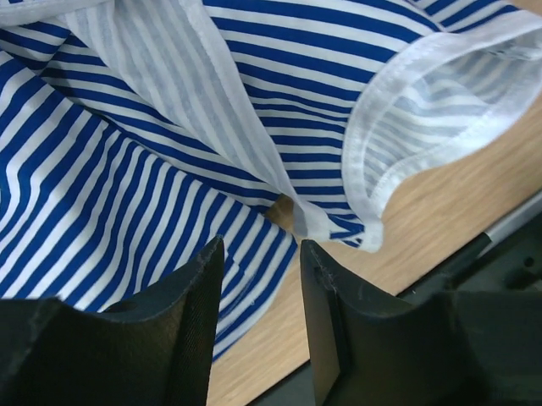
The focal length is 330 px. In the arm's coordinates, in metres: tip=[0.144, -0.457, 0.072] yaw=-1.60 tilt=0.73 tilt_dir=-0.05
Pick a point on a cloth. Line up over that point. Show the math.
Cloth: at (161, 120)
Spot straight below the gripper: (263, 229)
Gap right in the image: about -0.055 m
Gap up in the image: about 0.058 m
Image right, in the arm's axes = (cos(yaw), sin(yaw)) = (cos(-1.60), sin(-1.60)) = (-0.029, -1.000)
Image up, in the arm's axes = (-sin(yaw), cos(yaw)) = (1.000, -0.029)
Move = gap right * image right + gap up * image up = -0.055 * (-0.029, -1.000) + 0.058 * (1.000, -0.029) = (0.060, 0.053) m
Target = tip + move = (0.144, -0.457) + (0.060, 0.053) = (0.204, -0.404) m
Distance to move = sqrt(0.060^2 + 0.053^2) = 0.080 m
Lined up already (within 0.02 m)? 0.080 >= 0.02, so no
